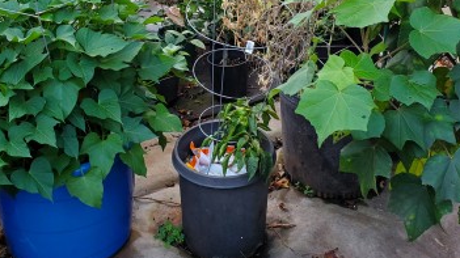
I need the actual distance from the black nursery pot near column 220, row 206 to the blue plastic pot near column 67, row 225, not the on-screen one. Reply in plain English.
roughly 1.5 ft
What's the camera depth reading for the black nursery pot near column 220, row 206? Reply in plain English.
It's about 7.5 ft away.
